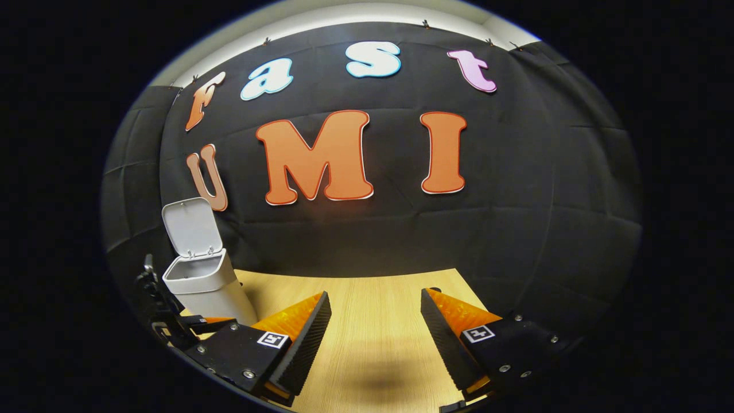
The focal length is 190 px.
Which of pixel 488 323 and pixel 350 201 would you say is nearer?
pixel 488 323

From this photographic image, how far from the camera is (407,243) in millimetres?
597

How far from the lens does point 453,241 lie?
1.968 feet

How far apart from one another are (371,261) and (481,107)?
2.436 feet

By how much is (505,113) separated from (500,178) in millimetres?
304

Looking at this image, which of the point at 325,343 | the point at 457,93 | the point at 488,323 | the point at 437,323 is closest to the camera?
the point at 488,323

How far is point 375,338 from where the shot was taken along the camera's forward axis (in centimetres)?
38.0

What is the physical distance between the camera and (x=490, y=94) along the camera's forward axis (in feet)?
1.466

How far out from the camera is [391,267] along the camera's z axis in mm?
625

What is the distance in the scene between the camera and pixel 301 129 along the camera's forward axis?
47.2cm

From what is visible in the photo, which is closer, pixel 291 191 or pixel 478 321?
pixel 478 321

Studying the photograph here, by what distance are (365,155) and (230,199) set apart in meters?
0.504

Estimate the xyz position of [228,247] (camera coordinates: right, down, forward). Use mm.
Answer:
(-576, 189, 591)

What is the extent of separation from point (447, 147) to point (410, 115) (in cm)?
15.7

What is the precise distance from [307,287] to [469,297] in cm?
60.1

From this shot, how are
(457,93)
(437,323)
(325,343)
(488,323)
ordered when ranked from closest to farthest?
(488,323), (437,323), (325,343), (457,93)

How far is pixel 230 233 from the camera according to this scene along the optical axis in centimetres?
57.5

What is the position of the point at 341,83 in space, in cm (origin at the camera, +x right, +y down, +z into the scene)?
(-7.7, -42.6, 44.2)

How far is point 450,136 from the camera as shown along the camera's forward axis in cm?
49.0

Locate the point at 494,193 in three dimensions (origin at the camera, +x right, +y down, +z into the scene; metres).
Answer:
(0.455, -0.055, 0.546)

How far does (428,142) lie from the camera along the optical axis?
0.497 metres

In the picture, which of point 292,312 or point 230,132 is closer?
point 292,312

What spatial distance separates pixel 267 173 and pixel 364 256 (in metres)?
0.447
